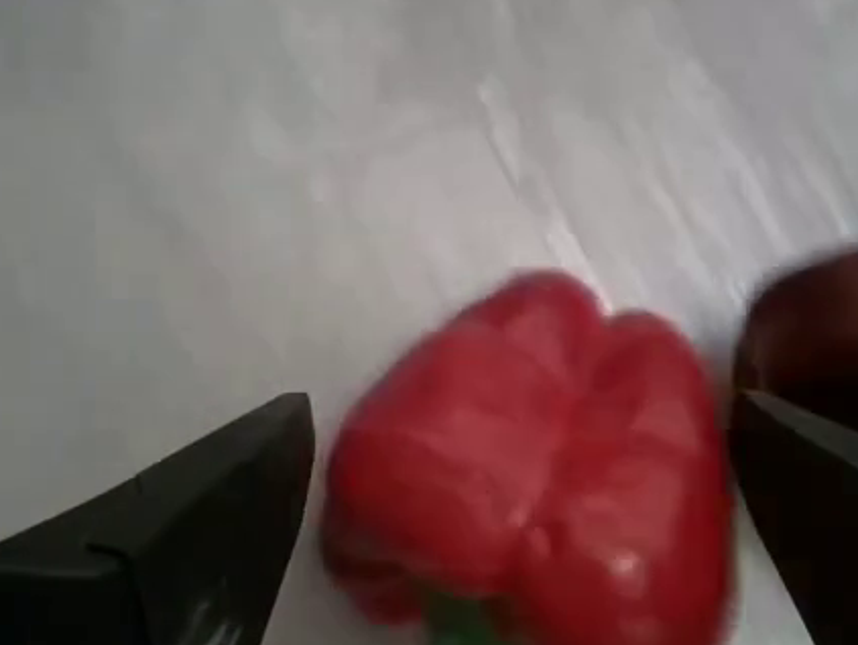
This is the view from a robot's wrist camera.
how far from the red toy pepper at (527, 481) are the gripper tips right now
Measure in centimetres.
1.1

